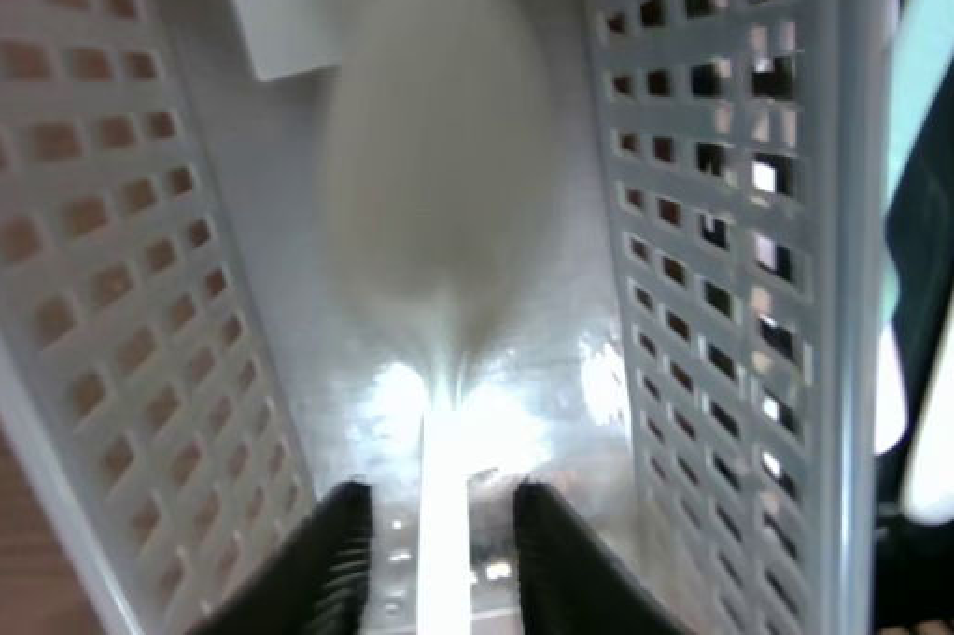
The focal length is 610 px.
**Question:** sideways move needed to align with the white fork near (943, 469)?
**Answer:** Lining my fingers up with the white fork near (943, 469) takes a sideways move of 0.161 metres to the right.

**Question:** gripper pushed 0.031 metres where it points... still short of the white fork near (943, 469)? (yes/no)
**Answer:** yes

